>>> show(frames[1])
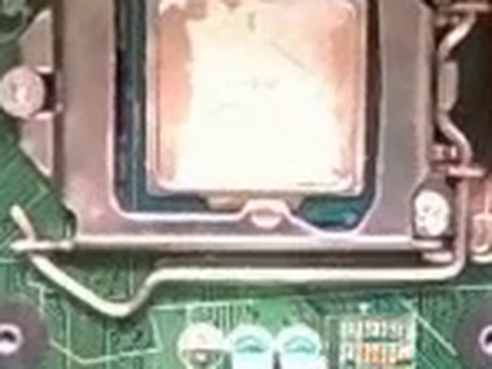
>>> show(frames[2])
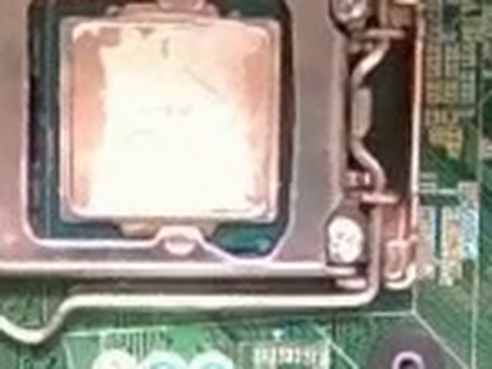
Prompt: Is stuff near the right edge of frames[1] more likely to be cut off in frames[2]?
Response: No.

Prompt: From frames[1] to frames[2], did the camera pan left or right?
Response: Right.

